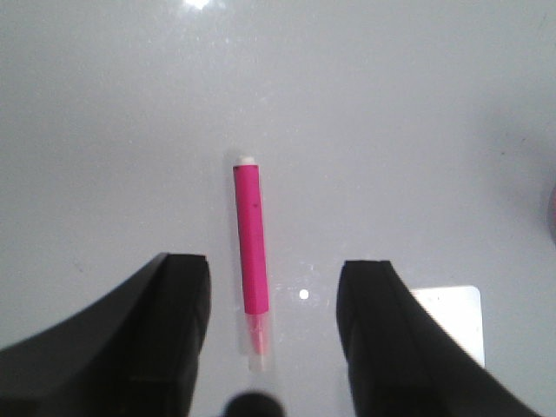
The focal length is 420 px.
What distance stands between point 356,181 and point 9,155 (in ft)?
0.719

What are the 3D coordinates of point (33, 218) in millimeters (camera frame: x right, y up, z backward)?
(-153, -18, -268)

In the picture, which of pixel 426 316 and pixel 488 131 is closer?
pixel 426 316

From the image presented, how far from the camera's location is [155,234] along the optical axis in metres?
0.271

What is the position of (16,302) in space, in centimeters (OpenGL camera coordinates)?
(-16.3, -7.0, -26.6)

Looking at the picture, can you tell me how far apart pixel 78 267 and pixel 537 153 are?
12.00 inches

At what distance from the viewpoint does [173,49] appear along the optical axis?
275mm

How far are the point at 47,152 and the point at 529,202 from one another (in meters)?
0.312

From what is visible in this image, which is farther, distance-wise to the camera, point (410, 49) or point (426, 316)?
point (410, 49)

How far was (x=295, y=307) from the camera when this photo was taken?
0.275m

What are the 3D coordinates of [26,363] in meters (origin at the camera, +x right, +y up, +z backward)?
(-0.039, -0.027, -0.066)

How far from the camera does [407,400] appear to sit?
0.068m

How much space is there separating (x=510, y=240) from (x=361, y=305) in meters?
0.232

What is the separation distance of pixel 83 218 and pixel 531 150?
293mm

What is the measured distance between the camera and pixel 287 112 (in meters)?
0.277

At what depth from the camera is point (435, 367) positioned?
0.074 meters

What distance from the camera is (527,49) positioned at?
0.285 metres

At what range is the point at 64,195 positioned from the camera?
26.9cm

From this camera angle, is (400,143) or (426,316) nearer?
(426,316)

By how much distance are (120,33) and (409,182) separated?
0.209 m

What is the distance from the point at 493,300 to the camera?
0.919 ft
